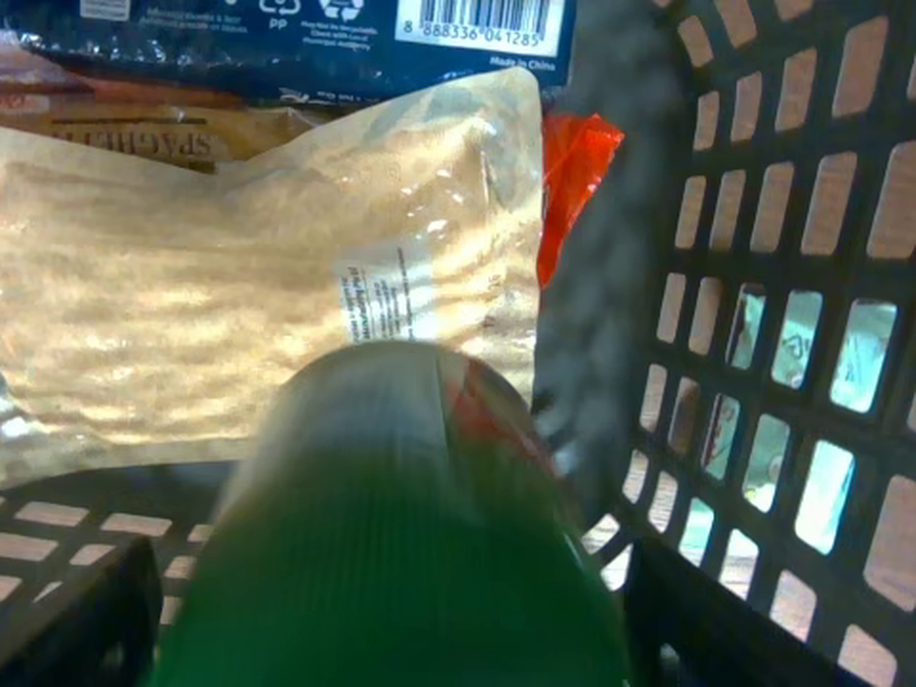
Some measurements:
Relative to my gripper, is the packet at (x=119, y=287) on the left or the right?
My answer: left.
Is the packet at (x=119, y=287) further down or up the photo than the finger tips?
In the photo, the packet at (x=119, y=287) appears further up.
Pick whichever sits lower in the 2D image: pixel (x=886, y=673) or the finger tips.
Pixel (x=886, y=673) is lower in the 2D image.
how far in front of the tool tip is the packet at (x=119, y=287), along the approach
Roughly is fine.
12 cm or so.
